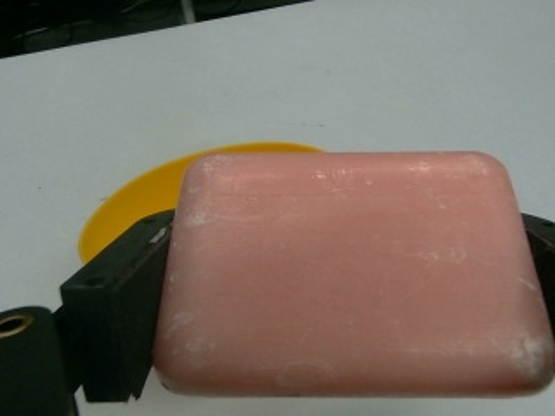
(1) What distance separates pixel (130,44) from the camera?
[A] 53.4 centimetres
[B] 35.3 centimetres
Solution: [B] 35.3 centimetres
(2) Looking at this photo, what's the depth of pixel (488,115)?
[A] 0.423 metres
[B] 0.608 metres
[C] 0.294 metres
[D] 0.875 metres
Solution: [C] 0.294 metres
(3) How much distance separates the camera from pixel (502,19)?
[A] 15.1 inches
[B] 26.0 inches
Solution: [A] 15.1 inches
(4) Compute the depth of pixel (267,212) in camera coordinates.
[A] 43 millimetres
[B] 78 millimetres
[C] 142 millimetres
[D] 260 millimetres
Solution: [B] 78 millimetres
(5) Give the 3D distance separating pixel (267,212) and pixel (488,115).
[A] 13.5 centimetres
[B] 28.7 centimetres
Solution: [B] 28.7 centimetres
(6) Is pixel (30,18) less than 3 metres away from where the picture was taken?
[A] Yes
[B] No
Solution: [A] Yes
